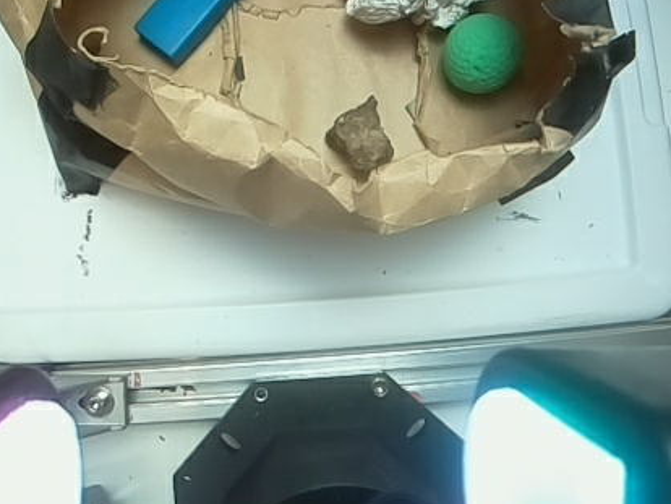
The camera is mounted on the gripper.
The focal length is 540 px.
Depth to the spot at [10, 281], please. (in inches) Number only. 10.6
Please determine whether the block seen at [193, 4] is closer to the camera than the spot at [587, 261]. yes
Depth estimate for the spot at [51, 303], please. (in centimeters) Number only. 27.0
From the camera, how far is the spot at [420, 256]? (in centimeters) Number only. 29.1
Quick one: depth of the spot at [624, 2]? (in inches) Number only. 12.0
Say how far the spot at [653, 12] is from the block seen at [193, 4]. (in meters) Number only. 0.266
